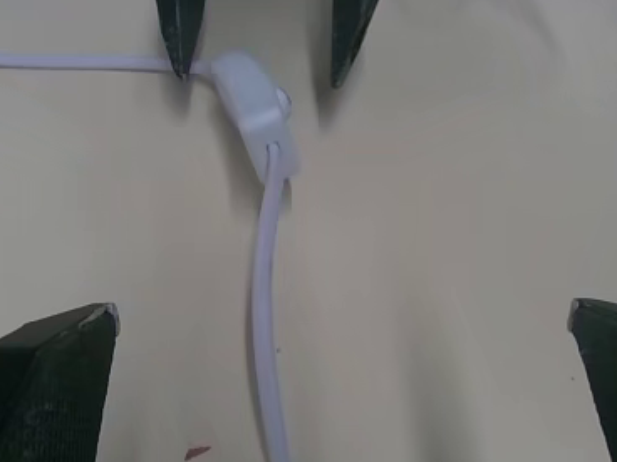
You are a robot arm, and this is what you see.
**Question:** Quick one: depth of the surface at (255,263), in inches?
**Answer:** approx. 8 inches

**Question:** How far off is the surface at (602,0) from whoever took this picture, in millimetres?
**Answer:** approx. 290 millimetres

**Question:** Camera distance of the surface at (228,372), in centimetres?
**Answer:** approx. 18 centimetres

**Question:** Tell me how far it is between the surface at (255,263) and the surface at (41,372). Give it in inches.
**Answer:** approx. 5 inches

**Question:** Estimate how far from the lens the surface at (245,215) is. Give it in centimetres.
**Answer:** approx. 22 centimetres

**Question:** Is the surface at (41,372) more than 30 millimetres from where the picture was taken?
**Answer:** yes

